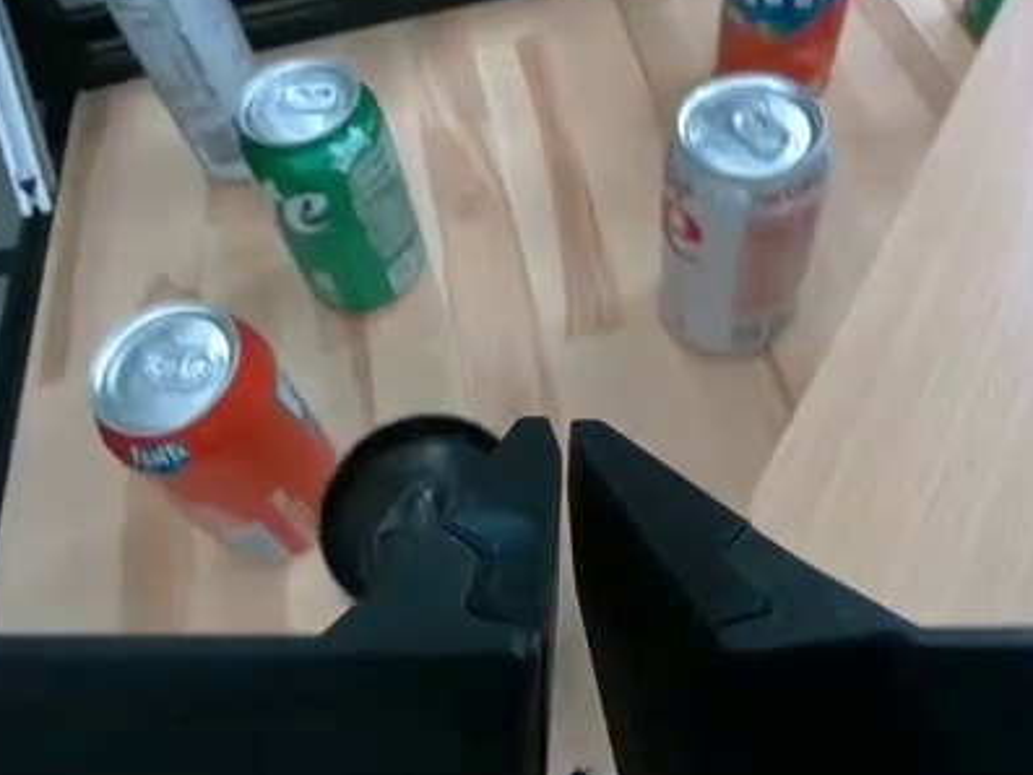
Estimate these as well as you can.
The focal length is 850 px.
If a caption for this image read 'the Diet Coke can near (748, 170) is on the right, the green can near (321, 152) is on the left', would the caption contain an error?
No.
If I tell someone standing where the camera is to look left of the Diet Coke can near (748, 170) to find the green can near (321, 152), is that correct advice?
Yes.
